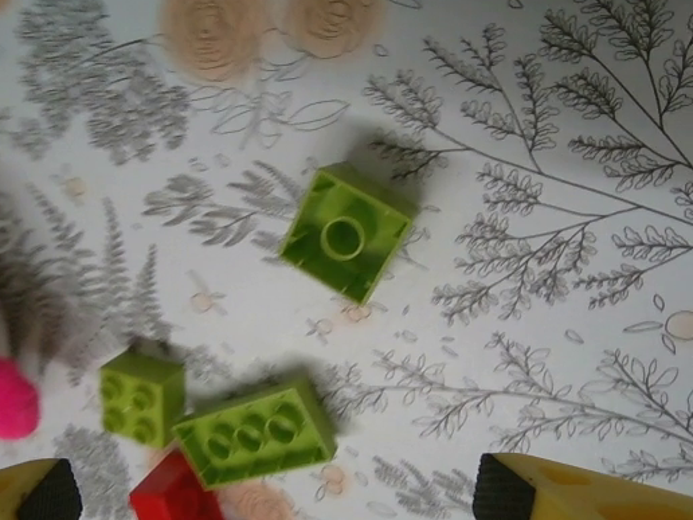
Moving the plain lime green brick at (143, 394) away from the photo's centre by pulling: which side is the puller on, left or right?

Left

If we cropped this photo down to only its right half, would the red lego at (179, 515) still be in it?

No

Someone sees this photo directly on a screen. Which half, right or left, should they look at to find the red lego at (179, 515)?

Left

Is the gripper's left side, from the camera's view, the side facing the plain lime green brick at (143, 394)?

Yes

